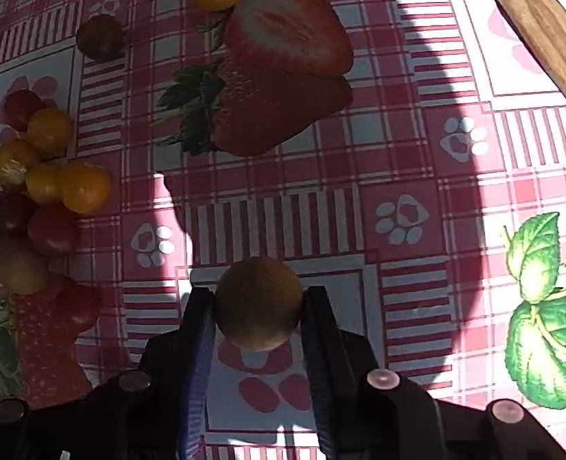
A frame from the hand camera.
The spot at (390, 253): less than 6 cm from camera? Answer yes or no.
=> No.
Guess how far the spot at (238, 74) is from the lens. (in cm) Just the number.
=> 16.3
What distance is there between the spot at (256, 345) and the spot at (238, 74) in cm? Just the number.
=> 10.7
For this image, is the spot at (192, 144) less than 20 cm away from the camera? Answer yes or no.
=> Yes.
